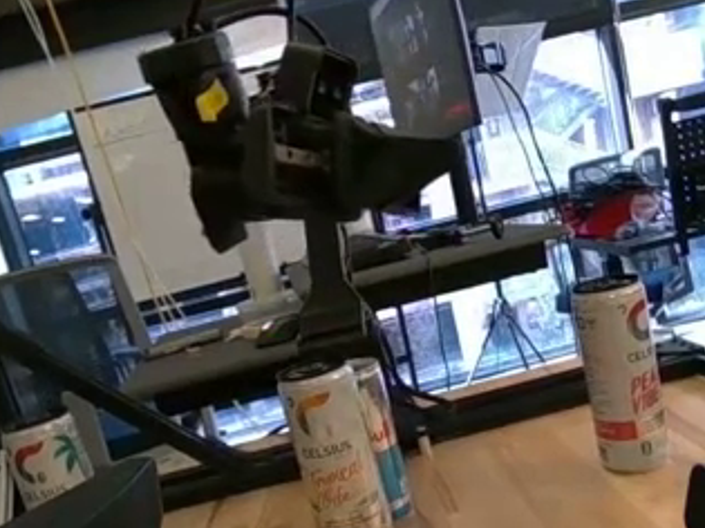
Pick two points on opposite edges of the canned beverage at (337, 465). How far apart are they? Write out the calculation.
Real size ~ 5.3 cm
Opposite edges: (303, 474), (372, 456)
Size in pixels = sqrt((372 - 303)**2 + (474 - 456)**2) = 71 px
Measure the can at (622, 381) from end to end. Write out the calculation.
Real size ~ 16.2 cm
Opposite edges: (604, 277), (639, 471)
Size in pixels = sqrt((639 - 604)**2 + (471 - 277)**2) = 197 px
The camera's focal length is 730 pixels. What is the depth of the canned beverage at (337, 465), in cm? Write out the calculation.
Depth = focal length * real size / size in pixels = 730 * 5.3 / 71 = 54.5 cm
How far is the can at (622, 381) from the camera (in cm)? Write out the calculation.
Depth = focal length * real size / size in pixels = 730 * 16.2 / 197 = 60.0 cm
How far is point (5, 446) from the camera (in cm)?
58.6
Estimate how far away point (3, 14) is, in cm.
327.1
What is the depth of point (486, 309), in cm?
336.5
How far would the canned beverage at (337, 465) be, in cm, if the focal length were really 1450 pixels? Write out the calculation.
Depth = focal length * real size / size in pixels = 1450 * 5.3 / 71 = 108.2 cm
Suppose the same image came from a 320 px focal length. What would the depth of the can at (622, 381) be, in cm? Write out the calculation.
Depth = focal length * real size / size in pixels = 320 * 16.2 / 197 = 26.3 cm
